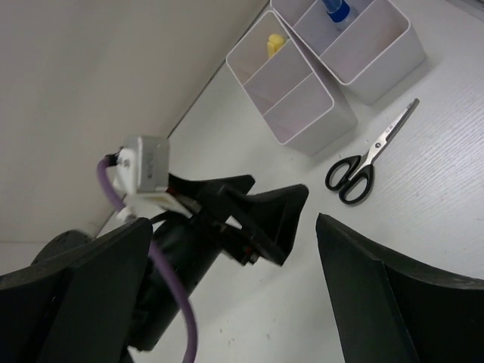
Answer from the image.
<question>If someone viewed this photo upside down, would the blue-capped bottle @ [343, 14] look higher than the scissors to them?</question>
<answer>No</answer>
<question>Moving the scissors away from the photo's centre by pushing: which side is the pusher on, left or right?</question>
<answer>Left</answer>
